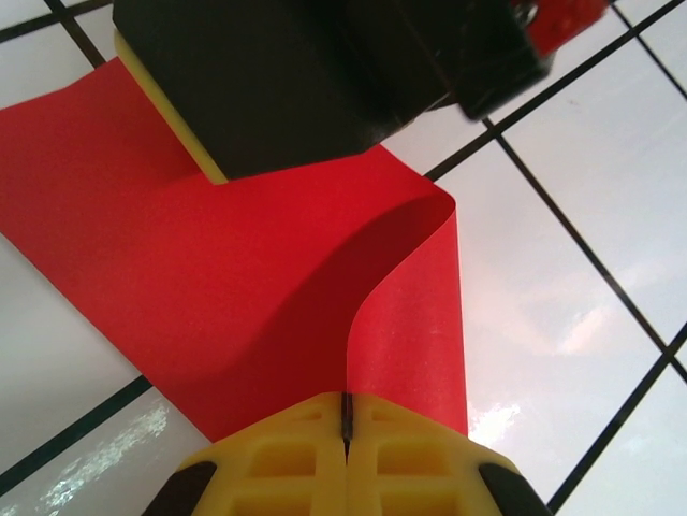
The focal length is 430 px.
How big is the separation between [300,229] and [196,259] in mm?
29

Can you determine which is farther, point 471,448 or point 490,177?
point 490,177

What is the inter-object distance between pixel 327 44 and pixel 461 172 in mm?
93

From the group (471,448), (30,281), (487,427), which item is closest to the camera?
(471,448)

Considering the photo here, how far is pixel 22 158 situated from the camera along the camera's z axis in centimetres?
10.7

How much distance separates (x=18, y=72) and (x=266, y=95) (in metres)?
0.090

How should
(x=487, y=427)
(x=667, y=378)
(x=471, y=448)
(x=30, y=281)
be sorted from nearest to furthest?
(x=471, y=448)
(x=30, y=281)
(x=487, y=427)
(x=667, y=378)

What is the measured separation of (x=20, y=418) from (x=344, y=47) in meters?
0.105

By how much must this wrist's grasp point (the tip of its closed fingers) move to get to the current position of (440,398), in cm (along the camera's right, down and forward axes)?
(2.6, 0.3, 2.2)

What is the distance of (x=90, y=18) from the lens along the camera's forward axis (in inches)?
4.85

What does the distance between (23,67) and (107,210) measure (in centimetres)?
4.8

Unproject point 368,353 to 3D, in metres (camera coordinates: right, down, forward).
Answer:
(0.007, 0.025, 0.113)

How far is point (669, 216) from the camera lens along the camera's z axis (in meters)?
0.166

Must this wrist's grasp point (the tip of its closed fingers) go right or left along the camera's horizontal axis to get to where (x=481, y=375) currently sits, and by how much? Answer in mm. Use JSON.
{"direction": "right", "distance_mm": 41}

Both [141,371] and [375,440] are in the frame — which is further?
[141,371]

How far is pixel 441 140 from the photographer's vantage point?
14.6cm

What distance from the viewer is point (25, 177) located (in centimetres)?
10.6

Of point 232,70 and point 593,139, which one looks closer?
point 232,70

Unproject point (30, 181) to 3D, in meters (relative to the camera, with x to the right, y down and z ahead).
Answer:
(-0.079, -0.020, 0.107)

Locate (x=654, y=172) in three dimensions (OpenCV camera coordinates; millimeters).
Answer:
(126, -35, 170)

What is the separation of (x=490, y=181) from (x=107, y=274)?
122 millimetres

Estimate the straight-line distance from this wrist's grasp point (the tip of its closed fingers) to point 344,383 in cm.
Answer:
2.0

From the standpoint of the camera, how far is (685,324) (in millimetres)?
155

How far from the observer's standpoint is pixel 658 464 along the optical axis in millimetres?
137

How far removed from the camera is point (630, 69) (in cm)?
18.1

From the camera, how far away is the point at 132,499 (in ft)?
0.321

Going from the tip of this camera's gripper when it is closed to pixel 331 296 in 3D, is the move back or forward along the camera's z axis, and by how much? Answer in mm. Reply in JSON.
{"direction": "forward", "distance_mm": 26}
